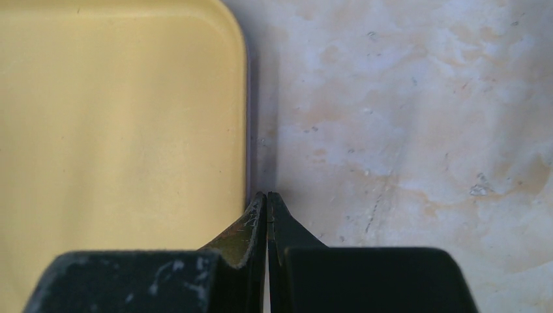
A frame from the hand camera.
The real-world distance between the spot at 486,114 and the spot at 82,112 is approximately 8 in.
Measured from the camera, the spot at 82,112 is 6 in away.
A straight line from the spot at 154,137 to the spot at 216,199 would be 2 in long.
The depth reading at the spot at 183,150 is 6 in.
